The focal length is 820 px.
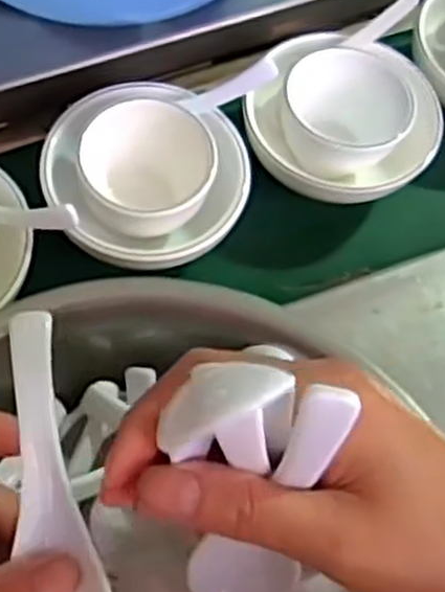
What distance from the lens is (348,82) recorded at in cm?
51.1

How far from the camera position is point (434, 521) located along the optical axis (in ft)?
0.80

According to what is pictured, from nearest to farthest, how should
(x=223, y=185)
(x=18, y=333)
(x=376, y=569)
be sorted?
(x=376, y=569)
(x=18, y=333)
(x=223, y=185)

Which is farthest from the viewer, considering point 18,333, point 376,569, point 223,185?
point 223,185

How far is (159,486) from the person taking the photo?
248 mm

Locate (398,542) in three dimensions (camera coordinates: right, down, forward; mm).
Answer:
(47, 66, 240)

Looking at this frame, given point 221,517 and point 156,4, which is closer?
point 221,517

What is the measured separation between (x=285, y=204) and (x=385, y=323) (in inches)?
3.74

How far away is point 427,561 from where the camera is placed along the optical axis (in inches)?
9.53

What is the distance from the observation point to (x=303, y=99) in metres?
0.53

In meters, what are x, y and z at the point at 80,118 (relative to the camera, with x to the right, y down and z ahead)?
(-0.083, -0.104, 0.468)

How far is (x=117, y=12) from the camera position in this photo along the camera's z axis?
516 mm

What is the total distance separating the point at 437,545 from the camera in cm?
24.4

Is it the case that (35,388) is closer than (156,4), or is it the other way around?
(35,388)

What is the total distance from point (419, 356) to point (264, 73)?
177 mm

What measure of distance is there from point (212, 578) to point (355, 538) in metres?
0.08

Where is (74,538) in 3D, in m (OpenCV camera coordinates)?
(-0.047, 0.075, 0.263)

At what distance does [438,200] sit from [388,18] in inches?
4.72

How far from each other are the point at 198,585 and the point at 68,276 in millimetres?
251

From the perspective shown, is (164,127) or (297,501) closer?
(297,501)

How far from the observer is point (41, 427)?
0.26 metres

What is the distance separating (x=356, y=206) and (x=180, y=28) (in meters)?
0.17

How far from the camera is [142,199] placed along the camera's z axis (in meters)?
0.50
